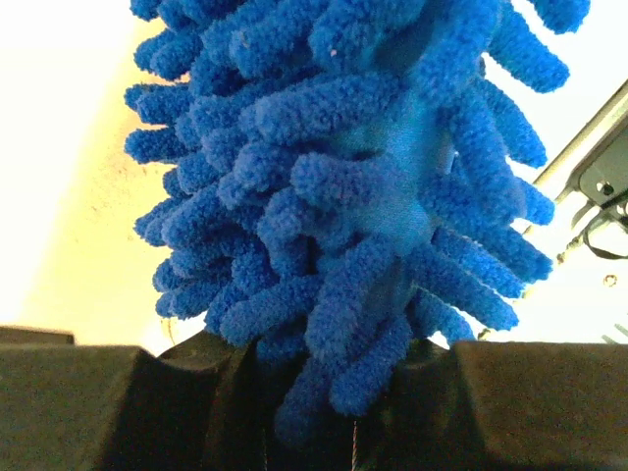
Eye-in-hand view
Prompt: Camera distance of point (261,354)? Answer in cm. Just the number.
Response: 9

Prompt: Which sits closer to the camera, point (430,145) or point (183,444), in this frame?
Response: point (183,444)

Prompt: Please verify whether the lens is less than 10 cm from point (233,416). (yes/no)
Response: Yes

Prompt: Estimate depth: point (296,373). Answer in cm. Just the number.
Response: 8

Prompt: Tell me if point (377,383) is beyond 10 cm from the camera. (yes/no)
Response: No

